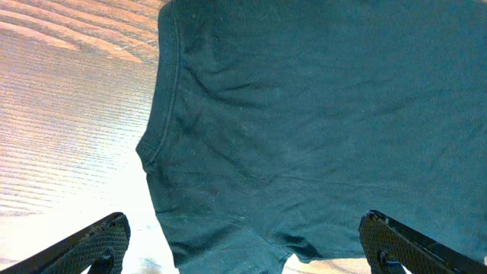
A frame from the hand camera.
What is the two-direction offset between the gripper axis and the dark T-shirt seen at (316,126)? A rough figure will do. 9 centimeters right, 5 centimeters down.
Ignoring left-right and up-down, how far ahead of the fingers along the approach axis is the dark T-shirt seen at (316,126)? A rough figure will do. ~21 centimeters.
